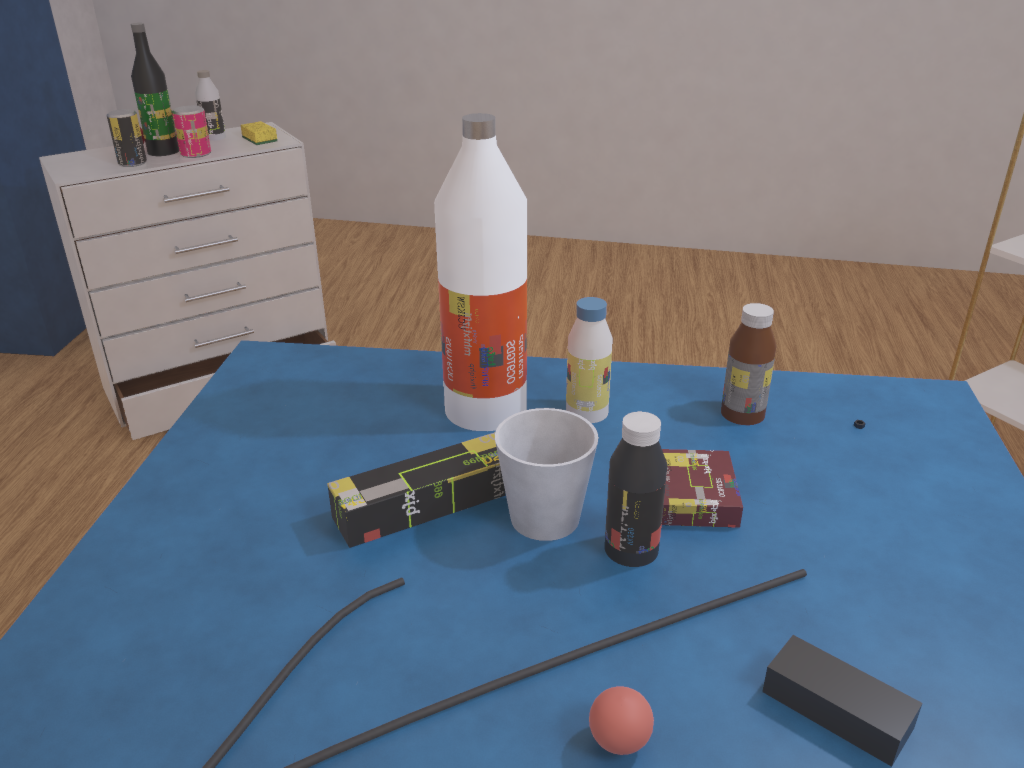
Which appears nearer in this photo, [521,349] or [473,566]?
[473,566]

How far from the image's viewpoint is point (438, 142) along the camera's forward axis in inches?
135.22

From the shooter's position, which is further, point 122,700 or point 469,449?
point 469,449

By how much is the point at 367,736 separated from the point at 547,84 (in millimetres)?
2935

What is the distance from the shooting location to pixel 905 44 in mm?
2914

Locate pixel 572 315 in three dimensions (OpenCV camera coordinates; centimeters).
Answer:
(19.6, -22.2, 294.5)

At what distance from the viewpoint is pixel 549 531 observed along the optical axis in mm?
786

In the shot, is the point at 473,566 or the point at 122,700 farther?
the point at 473,566

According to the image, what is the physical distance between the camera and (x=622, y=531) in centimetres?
74.8

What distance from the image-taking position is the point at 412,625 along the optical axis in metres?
0.709

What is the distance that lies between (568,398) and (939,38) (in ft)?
8.468

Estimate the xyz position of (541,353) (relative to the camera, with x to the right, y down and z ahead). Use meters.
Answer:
(0.089, -0.092, 2.728)

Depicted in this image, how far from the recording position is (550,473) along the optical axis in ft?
2.431

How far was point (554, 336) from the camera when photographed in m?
2.821

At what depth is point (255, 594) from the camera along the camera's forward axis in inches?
29.09

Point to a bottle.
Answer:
(482, 282)

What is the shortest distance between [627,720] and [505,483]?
24.9 centimetres

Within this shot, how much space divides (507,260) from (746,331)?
252 mm

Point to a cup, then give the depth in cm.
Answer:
(545,487), 75.1 cm
